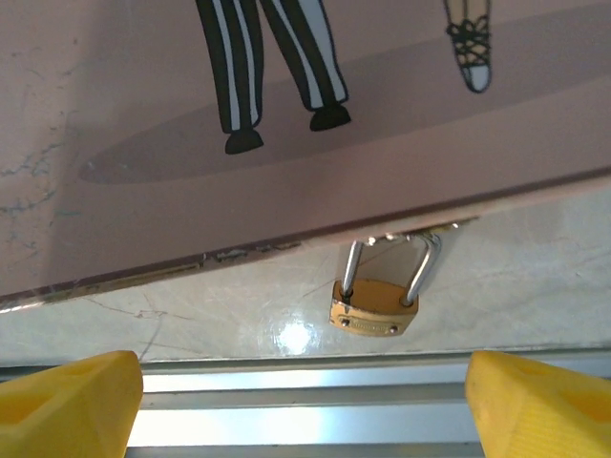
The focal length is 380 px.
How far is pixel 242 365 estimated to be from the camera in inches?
6.55

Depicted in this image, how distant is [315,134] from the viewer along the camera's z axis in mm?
60

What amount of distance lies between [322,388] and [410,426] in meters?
0.042

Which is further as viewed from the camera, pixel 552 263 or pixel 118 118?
pixel 552 263

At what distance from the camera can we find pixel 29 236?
2.70 inches

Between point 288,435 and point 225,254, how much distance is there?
0.458ft

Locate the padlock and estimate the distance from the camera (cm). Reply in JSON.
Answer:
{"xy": [374, 310], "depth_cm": 13.0}

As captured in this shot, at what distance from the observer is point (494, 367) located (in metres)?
0.082

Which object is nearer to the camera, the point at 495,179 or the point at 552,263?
the point at 495,179

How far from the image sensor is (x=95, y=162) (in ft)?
0.212

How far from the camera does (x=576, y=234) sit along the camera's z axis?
0.461 feet

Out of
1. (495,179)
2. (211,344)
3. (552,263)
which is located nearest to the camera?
(495,179)

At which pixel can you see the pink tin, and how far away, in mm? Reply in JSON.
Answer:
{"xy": [430, 143], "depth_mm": 59}

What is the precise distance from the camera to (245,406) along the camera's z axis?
169mm

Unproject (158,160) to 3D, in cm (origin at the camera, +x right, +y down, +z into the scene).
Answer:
(-2.4, -1.2, 6.3)

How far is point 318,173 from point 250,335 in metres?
0.118

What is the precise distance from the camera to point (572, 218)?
14.0 centimetres

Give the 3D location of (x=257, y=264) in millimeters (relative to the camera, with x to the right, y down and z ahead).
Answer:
(-18, 14, 156)
